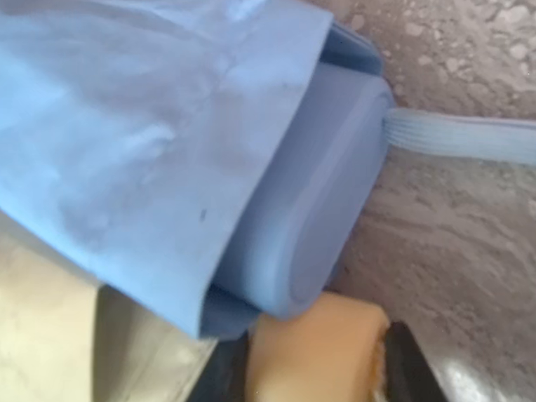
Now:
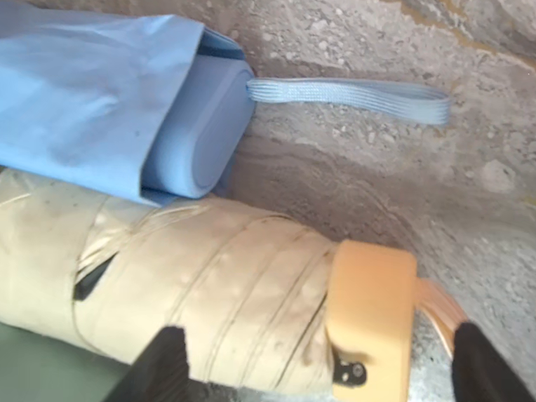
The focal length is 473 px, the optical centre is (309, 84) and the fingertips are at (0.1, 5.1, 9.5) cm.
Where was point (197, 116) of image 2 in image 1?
[306, 180]
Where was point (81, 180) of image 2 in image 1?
[105, 276]
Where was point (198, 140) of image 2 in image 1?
[303, 223]
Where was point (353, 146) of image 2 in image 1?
out of view
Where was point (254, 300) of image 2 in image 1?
out of view
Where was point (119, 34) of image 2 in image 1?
[189, 17]
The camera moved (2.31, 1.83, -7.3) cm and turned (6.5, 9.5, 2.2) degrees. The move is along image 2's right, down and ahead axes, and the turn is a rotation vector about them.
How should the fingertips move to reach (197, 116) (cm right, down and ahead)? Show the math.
Same point in image 1: (306, 180)
Lens distortion: small
Without the rotation = (306, 180) rotated by (-6.5, -9.5, -2.2) degrees = (230, 241)
Disparity in y = 241 - 116 = 125 px
Pixels from centre = 241 - 84 = 157 px
Depth = (focal length * move down - pixels from centre * move ahead) / disparity = (473 * 1.83 - 157 * (-7.3)) / 125 = (865.59 - (-1146.1)) / 125 = 2011.69 / 125 = 16.1 cm
Right of the camera = (x - centre x) * depth / focal length = (197 - 309) * 16.1 / 473 = -3.8 cm
Down from the camera = (y - centre y) * depth / focal length = (116 - 84) * 16.1 / 473 = 1.1 cm
From the fingertips = (right, down, depth) - fingertips = (-3.8, 1.1, 16.1) - (0.1, 5.1, 9.5) = (-3.9, -4.0, 6.6) cm
Between the fingers? no
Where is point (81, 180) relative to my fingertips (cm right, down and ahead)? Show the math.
Same point in image 1: (105, 276)
Lens distortion: small
Without the rotation = (105, 276) rotated by (-6.5, -9.5, -2.2) degrees = (-2, 375)
Disparity in y = 375 - 180 = 195 px
Pixels from centre = 375 - 84 = 291 px
Depth = (focal length * move down - pixels from centre * move ahead) / disparity = (473 * 1.83 - 291 * (-7.3)) / 195 = (865.59 - (-2124.3)) / 195 = 2989.89 / 195 = 15.3 cm
Right of the camera ~ -7.4 cm
Down from the camera ~ 2.9 cm
From the fingertips = (right, down, depth) - fingertips = (-7.4, 2.9, 15.3) - (0.1, 5.1, 9.5) = (-7.5, -2.2, 5.8) cm
Between the fingers? no
